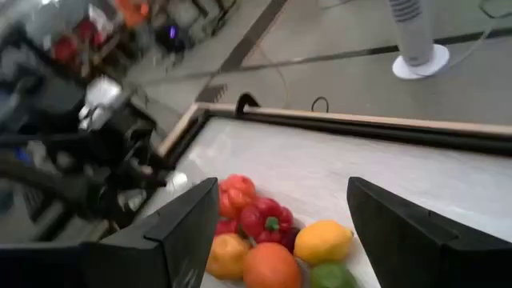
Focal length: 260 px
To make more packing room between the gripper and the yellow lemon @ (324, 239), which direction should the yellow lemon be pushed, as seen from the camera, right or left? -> Right.
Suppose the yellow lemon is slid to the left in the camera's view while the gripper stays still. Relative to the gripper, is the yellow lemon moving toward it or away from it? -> Toward it.
